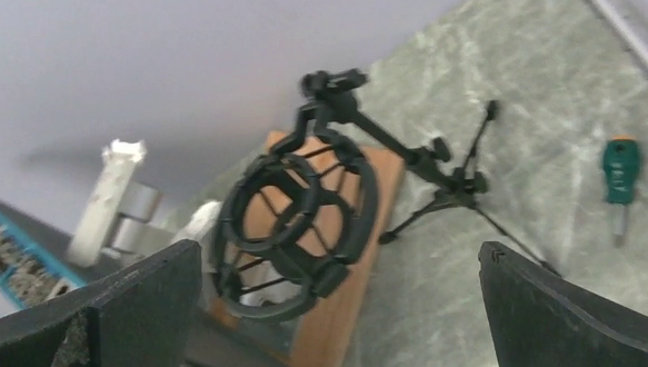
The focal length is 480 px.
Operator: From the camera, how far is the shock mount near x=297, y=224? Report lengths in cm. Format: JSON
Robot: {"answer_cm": 21}
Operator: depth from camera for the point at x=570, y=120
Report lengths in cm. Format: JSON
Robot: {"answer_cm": 47}
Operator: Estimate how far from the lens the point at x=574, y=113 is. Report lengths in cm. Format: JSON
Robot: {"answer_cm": 47}
